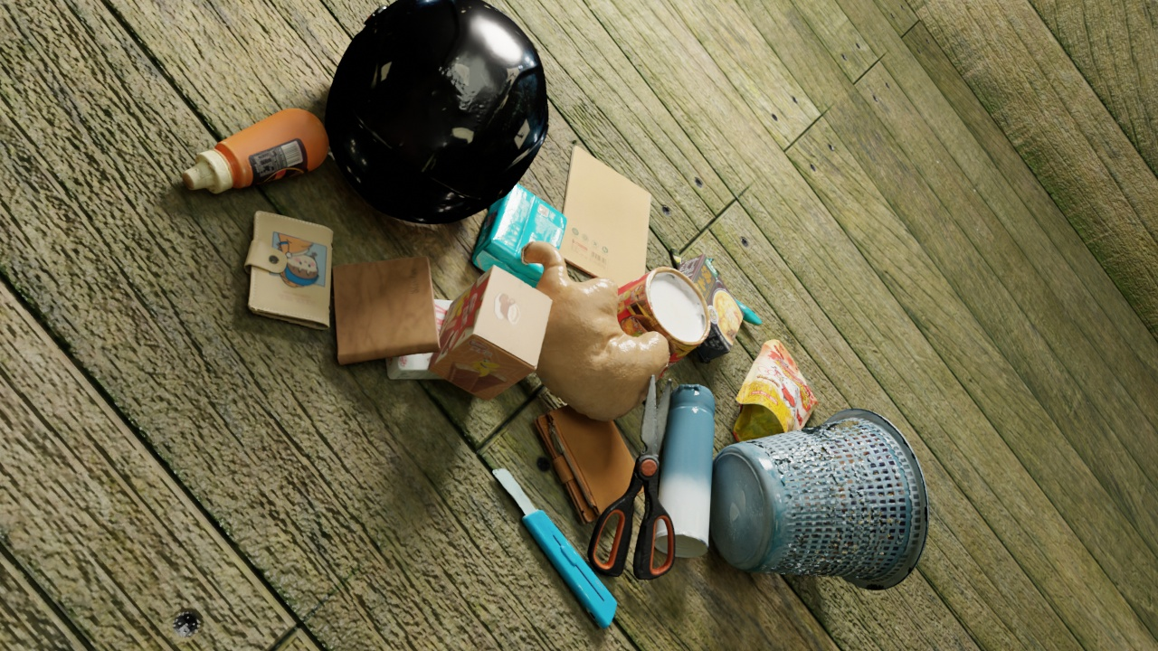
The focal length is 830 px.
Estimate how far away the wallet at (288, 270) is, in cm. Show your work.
Edges: (288, 217), (288, 322)
Physical span parallel to the image plane ≈ 10.5 cm
Span in pixels = 322 − 217 = 105 px
Depth = focal length × physical span ÷ span in pixels = 830 × 10.5 ÷ 105 = 83.0 cm
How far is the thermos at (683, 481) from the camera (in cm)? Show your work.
Edges: (690, 384), (681, 557)
Physical span parallel to the image plane ≈ 21.4 cm
Span in pixels = √((690 − 681)² + (557 − 384)²) = 173 px
Depth = focal length × physical span ÷ span in pixels = 830 × 21.4 ÷ 173 = 102.7 cm
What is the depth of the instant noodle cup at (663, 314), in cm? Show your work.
Edges: (631, 281), (687, 354)
Physical span parallel to the image plane ≈ 11.8 cm
Span in pixels = √((687 − 631)² + (354 − 281)²) = 92 px
Depth = focal length × physical span ÷ span in pixels = 830 × 11.8 ÷ 92 = 106.5 cm
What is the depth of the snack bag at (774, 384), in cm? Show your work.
Edges: (773, 339), (773, 434)
Physical span parallel to the image plane ≈ 13.9 cm
Span in pixels = 434 − 339 = 95 px
Depth = focal length × physical span ÷ span in pixels = 830 × 13.9 ÷ 95 = 121.4 cm
